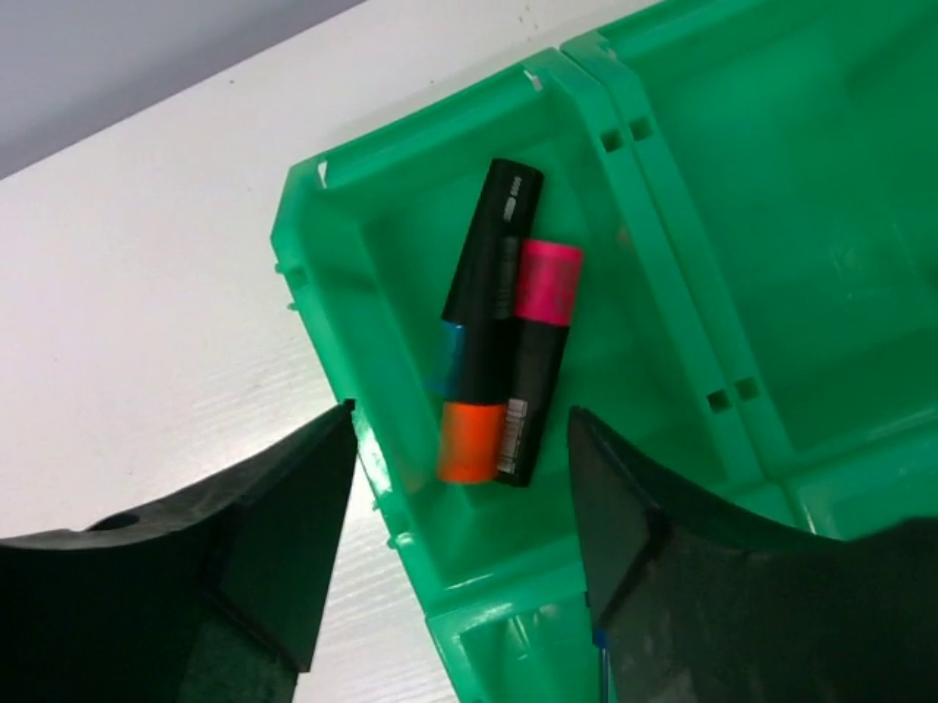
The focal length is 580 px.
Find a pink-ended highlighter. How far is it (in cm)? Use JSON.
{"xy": [548, 277], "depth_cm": 23.9}
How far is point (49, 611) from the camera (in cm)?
5.0
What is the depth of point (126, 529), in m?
0.072
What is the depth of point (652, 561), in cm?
7.4
